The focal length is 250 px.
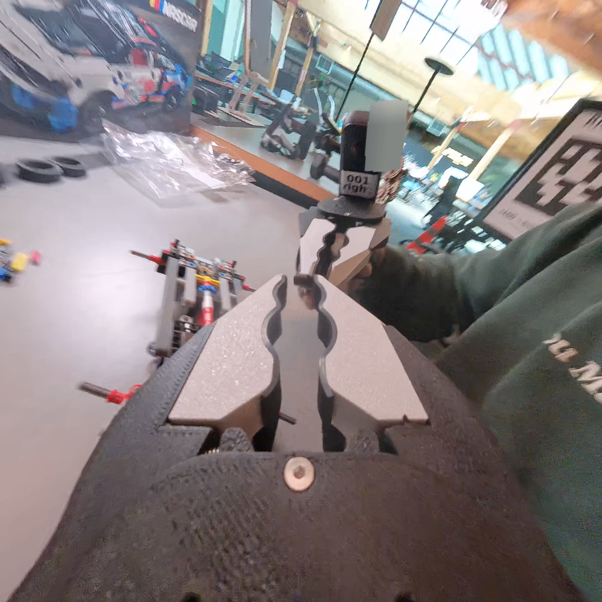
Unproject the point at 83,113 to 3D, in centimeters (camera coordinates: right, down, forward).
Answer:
(-37.1, -32.0, 43.1)

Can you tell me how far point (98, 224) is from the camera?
31.6 cm

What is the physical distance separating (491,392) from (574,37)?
5.909 meters

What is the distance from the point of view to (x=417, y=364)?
0.079m

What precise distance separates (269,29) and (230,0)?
497.0 centimetres

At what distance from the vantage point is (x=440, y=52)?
4315 millimetres

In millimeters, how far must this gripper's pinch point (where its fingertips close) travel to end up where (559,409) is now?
221

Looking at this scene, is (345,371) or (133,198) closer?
(345,371)

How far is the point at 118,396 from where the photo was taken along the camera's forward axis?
0.138 meters

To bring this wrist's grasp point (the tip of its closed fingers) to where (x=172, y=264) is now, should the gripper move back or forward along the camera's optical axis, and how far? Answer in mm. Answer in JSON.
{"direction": "forward", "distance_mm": 82}

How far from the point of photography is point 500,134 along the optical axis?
483.5 cm

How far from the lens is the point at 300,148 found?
868mm

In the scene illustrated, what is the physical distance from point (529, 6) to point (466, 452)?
5953 mm

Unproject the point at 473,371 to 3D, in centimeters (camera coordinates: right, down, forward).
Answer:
(18.4, 7.5, 26.9)

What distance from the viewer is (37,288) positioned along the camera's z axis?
0.727ft

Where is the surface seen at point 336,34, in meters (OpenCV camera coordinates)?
(0.662, -5.001, 4.742)

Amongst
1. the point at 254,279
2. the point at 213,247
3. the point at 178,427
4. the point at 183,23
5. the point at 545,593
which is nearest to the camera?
the point at 545,593

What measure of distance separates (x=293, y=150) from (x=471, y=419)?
0.888 meters

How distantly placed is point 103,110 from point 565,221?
0.727 meters

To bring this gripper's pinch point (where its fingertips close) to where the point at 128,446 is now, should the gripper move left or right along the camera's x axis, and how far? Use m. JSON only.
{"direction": "left", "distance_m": 0.040}

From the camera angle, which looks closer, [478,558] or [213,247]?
[478,558]

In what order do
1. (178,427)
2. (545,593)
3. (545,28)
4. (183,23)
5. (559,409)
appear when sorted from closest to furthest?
(545,593), (178,427), (559,409), (183,23), (545,28)

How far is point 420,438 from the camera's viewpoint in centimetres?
6.0

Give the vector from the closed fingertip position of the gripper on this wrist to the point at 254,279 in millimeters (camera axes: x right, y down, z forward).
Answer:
(-66, -16, 203)

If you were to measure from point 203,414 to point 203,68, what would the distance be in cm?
468.9

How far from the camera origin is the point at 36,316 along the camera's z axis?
0.669 feet

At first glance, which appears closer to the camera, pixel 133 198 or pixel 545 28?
pixel 133 198
